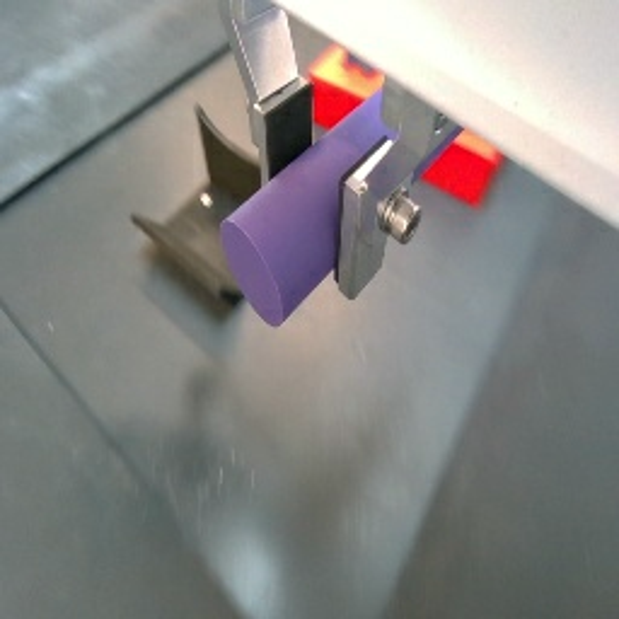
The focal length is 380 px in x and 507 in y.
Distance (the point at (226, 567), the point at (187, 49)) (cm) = 53.1
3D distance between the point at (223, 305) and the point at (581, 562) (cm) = 31.0
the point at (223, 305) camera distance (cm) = 35.8
